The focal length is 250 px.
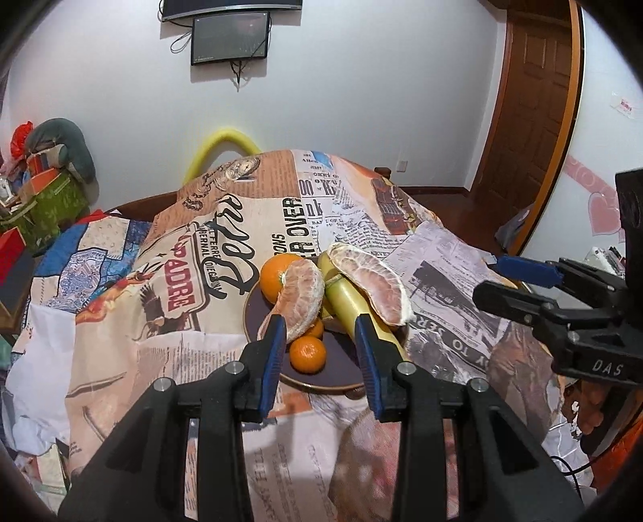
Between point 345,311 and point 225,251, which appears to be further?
point 225,251

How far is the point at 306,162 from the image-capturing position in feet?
2.052

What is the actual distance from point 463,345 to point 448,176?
2155mm

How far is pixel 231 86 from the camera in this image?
101.7cm

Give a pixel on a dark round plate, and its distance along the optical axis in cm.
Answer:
(257, 321), 26.6 cm

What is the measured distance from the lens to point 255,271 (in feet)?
1.150

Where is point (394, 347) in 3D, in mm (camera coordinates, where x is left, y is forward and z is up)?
(-28, 90, -34)

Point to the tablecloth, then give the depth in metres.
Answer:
(201, 281), 0.316 metres

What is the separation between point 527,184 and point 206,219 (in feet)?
7.144

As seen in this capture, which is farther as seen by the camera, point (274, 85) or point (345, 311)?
point (274, 85)

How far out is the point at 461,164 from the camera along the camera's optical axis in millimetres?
1921

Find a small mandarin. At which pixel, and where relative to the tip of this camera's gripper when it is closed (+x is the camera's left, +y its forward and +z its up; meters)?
(308, 353), offset (0.013, 0.090, -0.054)

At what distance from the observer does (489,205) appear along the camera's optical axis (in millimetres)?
1851

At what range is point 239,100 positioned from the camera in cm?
109.2

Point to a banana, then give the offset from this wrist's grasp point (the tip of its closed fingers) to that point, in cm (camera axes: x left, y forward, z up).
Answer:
(354,305), offset (-3.1, 10.5, -1.0)

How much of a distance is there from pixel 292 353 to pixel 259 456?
0.106 metres

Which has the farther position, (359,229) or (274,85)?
(274,85)

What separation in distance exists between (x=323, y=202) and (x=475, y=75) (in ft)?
6.658

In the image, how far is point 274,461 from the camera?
15.7 centimetres

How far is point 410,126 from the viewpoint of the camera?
1.525 m

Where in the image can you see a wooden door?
(531,100)

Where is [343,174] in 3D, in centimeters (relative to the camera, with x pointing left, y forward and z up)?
(-5.6, 62.6, 22.6)
